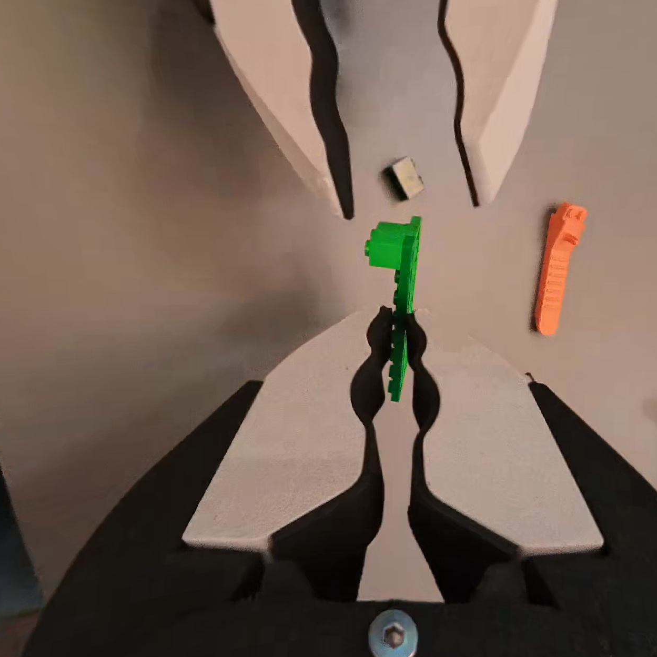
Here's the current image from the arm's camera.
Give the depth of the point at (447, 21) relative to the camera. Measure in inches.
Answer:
approx. 3.6 in
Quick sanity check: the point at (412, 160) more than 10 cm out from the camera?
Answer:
yes
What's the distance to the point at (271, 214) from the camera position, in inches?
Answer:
approx. 7.0 in
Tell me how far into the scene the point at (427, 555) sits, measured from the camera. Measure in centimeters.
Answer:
approx. 7.2 cm
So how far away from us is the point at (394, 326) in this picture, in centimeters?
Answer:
approx. 13.6 cm
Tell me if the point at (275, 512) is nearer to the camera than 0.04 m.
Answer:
no
